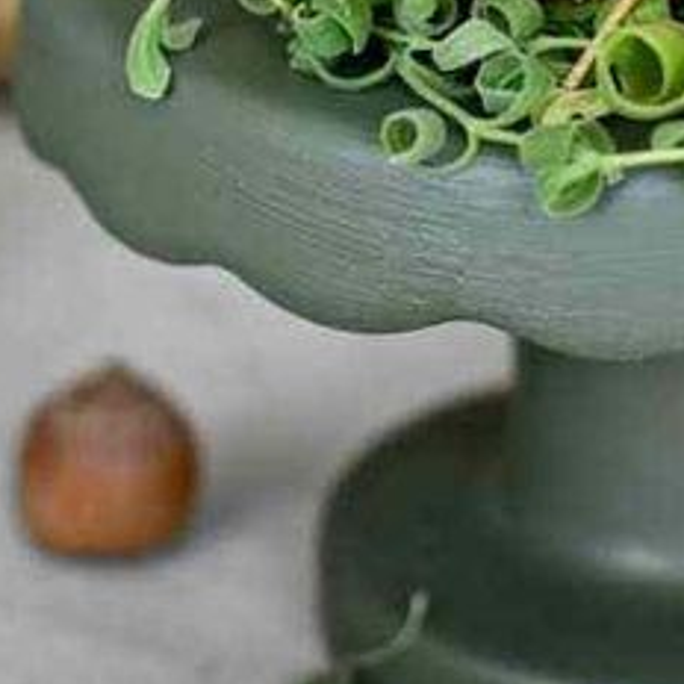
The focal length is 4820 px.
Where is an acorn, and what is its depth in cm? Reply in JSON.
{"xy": [107, 470], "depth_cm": 47.6}
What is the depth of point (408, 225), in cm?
39.5
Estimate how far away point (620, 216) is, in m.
0.39
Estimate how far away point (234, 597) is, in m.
0.47
